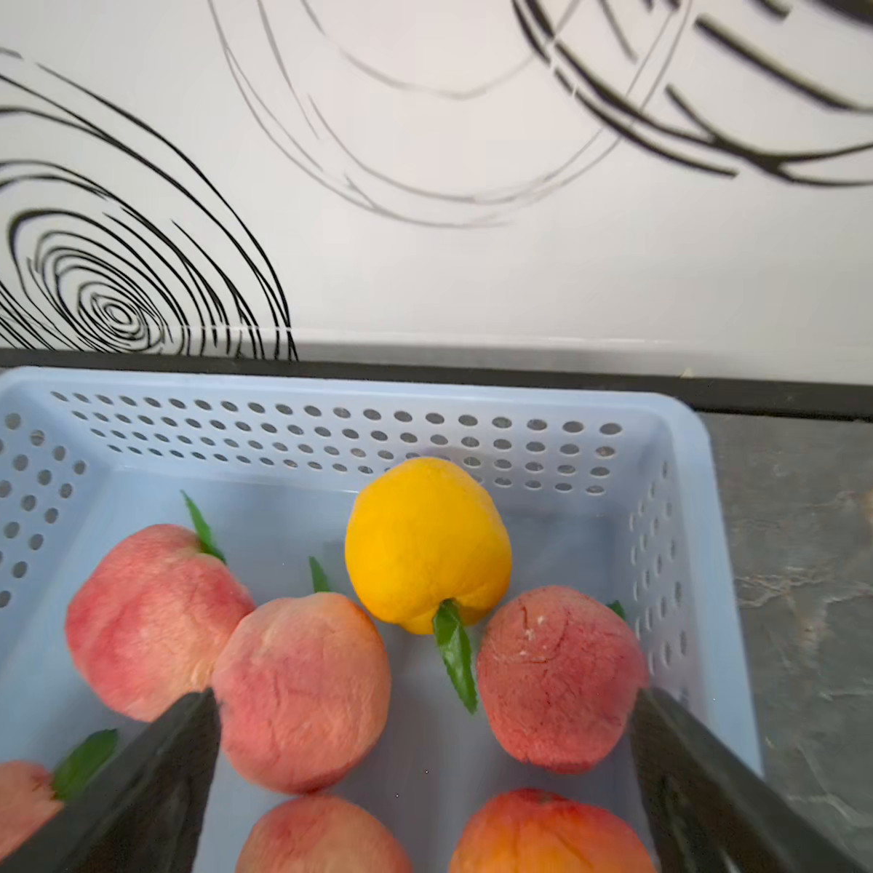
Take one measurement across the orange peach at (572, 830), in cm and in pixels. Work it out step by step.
Physical size ≈ 5.2 cm
Opposite edges: (463, 830), (633, 830)
Size in the image = 633 - 463 = 170 px
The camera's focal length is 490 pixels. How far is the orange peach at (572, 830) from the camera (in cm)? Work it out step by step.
Distance from the camera = focal length × physical size / size in the image = 490 × 5.2 / 170 = 15.0 cm
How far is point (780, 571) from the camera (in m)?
0.23
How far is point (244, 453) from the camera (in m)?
0.27
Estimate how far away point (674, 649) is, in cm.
16.3
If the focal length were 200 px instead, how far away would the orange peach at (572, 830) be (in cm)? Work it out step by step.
Distance from the camera = focal length × physical size / size in the image = 200 × 5.2 / 170 = 6.1 cm
